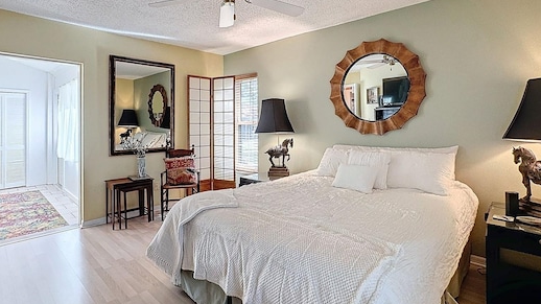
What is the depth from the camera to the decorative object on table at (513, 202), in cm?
225.8
